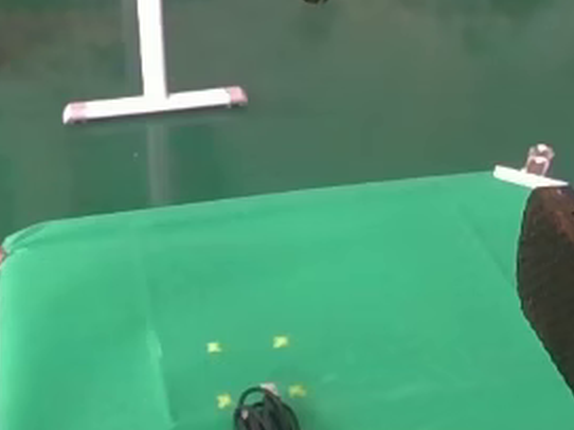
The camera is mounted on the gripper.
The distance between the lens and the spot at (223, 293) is 86.6 centimetres.
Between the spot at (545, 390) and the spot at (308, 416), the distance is 19.6 centimetres.
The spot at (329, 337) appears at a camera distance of 82.5 centimetres.
